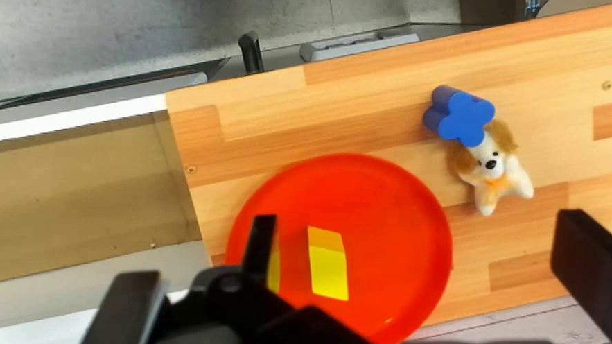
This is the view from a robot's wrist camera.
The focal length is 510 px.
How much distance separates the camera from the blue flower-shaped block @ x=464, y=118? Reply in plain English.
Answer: From the viewpoint of this photo, the blue flower-shaped block @ x=464, y=118 is 35.5 centimeters away.
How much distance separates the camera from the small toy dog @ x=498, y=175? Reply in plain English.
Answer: From the viewpoint of this photo, the small toy dog @ x=498, y=175 is 36.4 centimeters away.
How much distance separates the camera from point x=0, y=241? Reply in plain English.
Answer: From the viewpoint of this photo, point x=0, y=241 is 50.7 centimeters away.
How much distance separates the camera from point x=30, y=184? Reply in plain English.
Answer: From the viewpoint of this photo, point x=30, y=184 is 48.7 centimeters away.
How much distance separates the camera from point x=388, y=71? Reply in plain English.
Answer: From the viewpoint of this photo, point x=388, y=71 is 39.0 centimeters away.
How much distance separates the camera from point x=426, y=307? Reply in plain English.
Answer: From the viewpoint of this photo, point x=426, y=307 is 41.4 centimeters away.
